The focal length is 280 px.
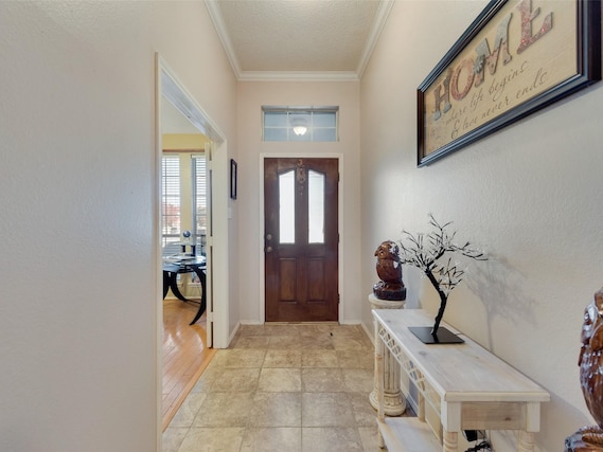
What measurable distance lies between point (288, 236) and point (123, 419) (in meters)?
2.47

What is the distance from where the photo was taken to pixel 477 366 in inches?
38.7

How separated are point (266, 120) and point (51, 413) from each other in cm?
328

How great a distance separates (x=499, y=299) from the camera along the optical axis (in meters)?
1.09

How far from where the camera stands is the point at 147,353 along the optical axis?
1.34m

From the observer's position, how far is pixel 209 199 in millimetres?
2802

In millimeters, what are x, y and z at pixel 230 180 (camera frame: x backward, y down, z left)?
(-2972, -477, 741)

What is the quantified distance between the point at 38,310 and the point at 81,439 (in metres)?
0.49

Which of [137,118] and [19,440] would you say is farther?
[137,118]

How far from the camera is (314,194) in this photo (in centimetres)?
346

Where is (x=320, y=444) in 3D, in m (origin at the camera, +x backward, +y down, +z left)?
(-1.60, 1.22, -0.11)

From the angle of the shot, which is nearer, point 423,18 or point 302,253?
point 423,18

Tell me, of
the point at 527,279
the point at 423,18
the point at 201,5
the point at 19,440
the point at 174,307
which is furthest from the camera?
the point at 174,307

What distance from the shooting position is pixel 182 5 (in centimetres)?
173

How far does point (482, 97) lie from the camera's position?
3.81ft

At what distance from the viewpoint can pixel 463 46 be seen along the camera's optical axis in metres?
1.27

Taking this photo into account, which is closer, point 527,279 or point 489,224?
point 527,279

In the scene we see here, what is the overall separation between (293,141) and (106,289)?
2789mm

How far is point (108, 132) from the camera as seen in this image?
1.05 metres

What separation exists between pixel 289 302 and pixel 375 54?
281cm

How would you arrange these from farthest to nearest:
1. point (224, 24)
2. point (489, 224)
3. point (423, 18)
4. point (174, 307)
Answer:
1. point (174, 307)
2. point (224, 24)
3. point (423, 18)
4. point (489, 224)

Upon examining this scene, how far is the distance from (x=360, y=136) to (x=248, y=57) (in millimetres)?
1520

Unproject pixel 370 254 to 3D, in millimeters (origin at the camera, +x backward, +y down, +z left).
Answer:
(-2983, 298, -721)
